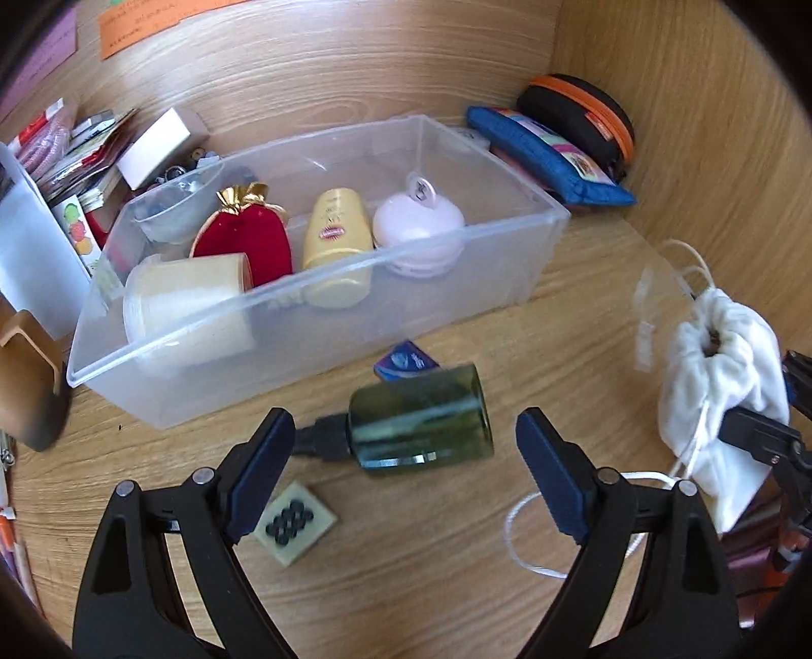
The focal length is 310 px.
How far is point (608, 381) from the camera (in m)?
0.171
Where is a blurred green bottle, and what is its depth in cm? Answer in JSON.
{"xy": [421, 418], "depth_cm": 11.7}
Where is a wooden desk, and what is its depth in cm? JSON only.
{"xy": [558, 329], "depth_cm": 19.3}
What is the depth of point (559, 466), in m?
0.075
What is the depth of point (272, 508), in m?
0.109
